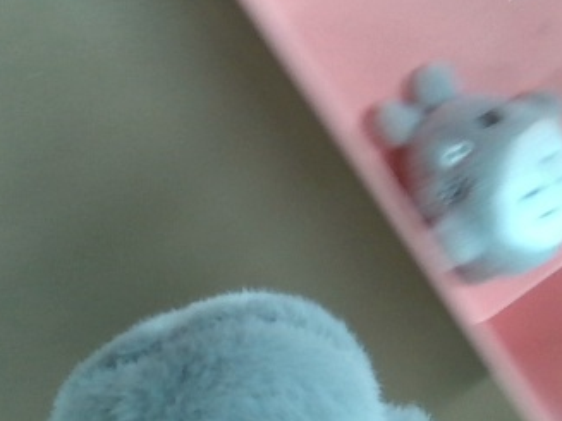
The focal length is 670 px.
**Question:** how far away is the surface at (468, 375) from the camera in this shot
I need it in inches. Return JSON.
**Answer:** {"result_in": 16.2}

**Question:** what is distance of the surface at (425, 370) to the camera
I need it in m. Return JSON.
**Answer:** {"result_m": 0.404}

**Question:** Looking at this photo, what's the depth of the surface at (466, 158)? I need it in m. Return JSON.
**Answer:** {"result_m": 0.305}

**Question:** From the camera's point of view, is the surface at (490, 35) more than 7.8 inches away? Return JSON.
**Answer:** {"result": true}

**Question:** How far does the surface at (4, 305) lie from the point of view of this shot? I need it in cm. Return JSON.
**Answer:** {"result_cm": 34.0}

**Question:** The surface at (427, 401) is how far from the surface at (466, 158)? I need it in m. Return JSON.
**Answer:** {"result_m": 0.179}

